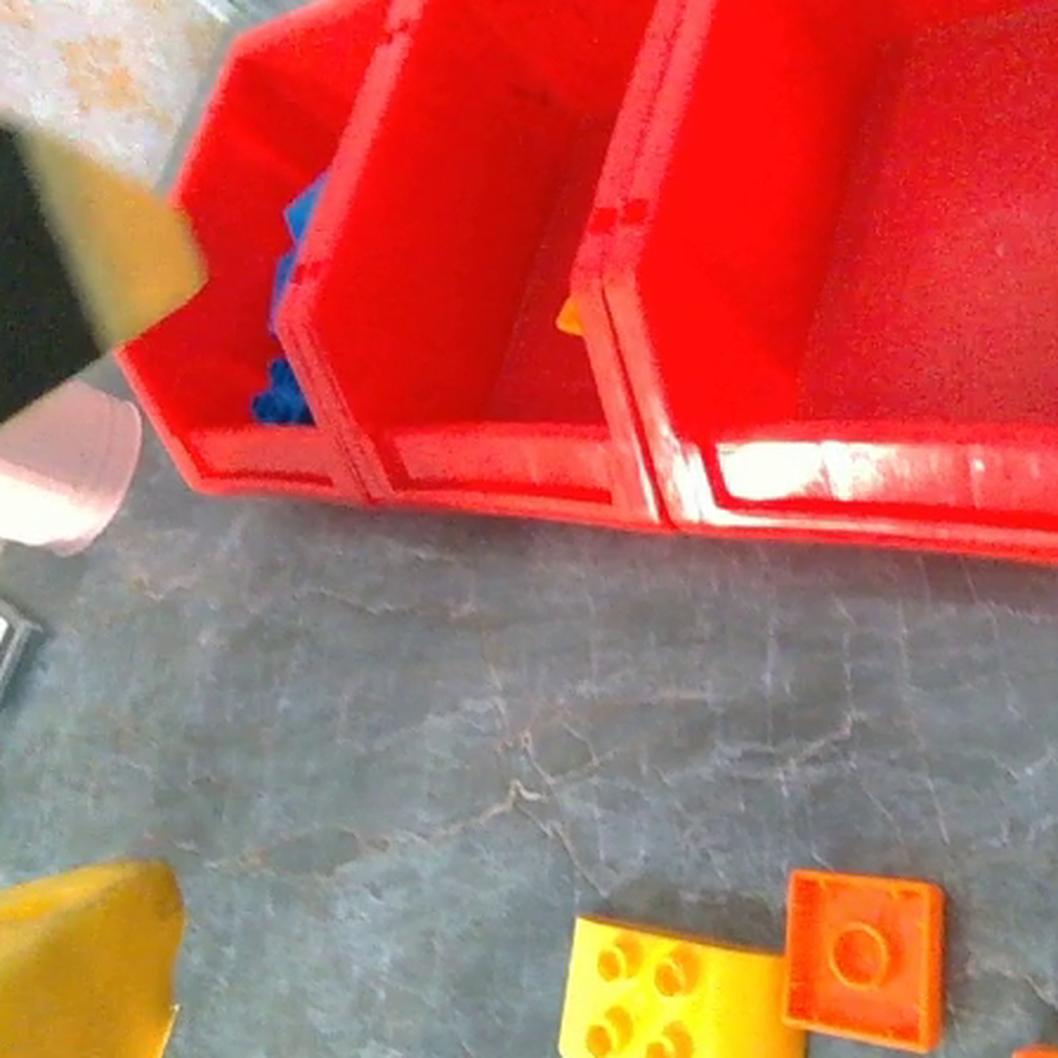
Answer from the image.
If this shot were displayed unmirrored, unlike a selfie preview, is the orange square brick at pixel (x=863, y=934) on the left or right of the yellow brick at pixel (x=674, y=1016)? right
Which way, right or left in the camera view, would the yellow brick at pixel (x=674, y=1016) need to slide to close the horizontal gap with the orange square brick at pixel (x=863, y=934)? right
